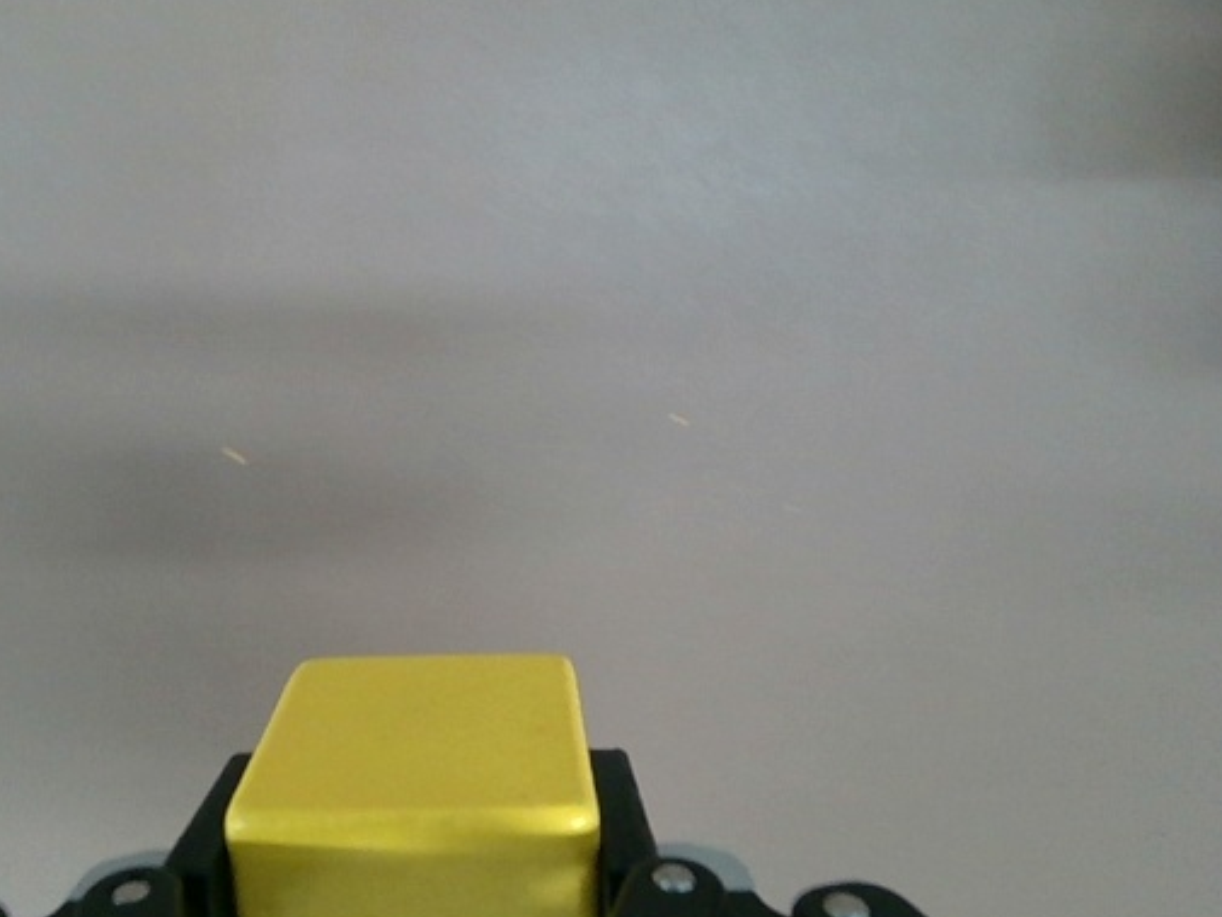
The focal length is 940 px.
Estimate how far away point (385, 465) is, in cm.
51.7
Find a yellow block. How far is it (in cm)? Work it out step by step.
Position in the image: (412, 819)
Edges: (228, 843), (598, 843)
Size in pixels = 598 - 228 = 370 px
True size ≈ 4.9 cm
Distance from the camera = focal length × true size / size in pixels = 940 × 4.9 / 370 = 12.4 cm
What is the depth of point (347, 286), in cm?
49.4
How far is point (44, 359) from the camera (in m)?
0.509
